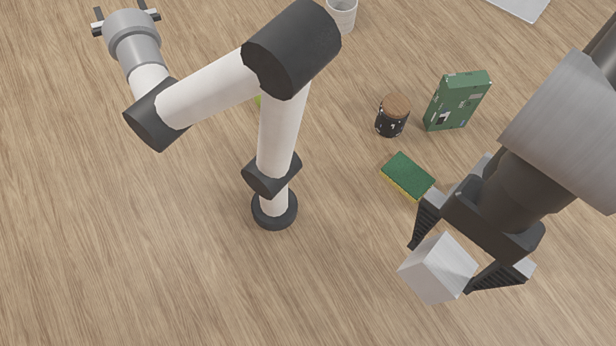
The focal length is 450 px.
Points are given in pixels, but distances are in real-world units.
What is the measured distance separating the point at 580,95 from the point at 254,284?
707 mm

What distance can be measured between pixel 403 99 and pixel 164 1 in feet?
2.344

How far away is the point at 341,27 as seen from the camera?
3.834 ft

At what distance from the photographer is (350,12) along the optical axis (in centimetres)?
113.4

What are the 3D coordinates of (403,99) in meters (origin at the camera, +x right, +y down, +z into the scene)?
(0.211, -0.161, 0.988)

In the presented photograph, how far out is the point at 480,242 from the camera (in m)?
0.457

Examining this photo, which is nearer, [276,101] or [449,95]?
[276,101]

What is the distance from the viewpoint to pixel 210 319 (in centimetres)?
85.8

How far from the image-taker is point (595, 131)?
0.304m

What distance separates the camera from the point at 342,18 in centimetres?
114.1

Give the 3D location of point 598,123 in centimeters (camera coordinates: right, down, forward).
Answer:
(19.5, -3.4, 30.3)

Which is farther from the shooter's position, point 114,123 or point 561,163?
point 114,123

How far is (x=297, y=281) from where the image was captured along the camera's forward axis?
0.896 metres

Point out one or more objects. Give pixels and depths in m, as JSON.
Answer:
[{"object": "jar", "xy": [392, 114], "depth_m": 0.971}, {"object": "box", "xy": [456, 99], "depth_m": 0.961}, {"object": "cube", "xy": [438, 269], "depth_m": 0.533}, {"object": "sponge", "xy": [407, 176], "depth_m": 0.983}]

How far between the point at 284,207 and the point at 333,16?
1.765 ft

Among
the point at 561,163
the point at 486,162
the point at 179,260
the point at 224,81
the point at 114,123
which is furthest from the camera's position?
the point at 114,123

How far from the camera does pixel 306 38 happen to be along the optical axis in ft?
1.476

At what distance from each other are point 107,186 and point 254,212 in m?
0.333
